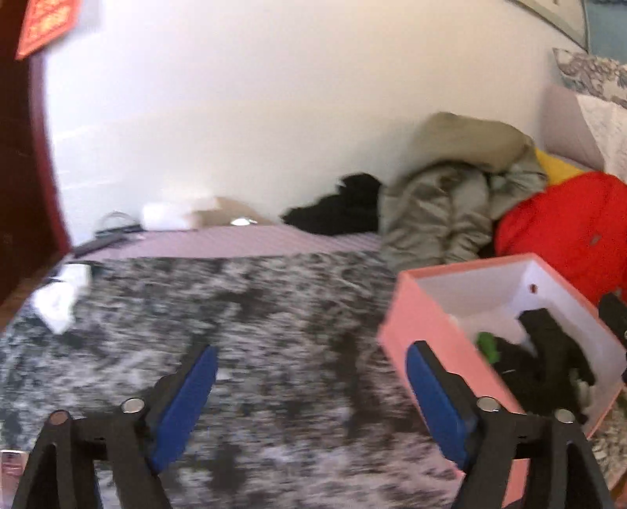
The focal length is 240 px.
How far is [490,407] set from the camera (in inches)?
2.03

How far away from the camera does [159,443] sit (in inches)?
1.87

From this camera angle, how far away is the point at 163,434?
0.051 metres

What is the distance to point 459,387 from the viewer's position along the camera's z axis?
65mm

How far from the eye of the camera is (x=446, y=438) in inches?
2.09

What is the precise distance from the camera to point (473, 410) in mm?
52
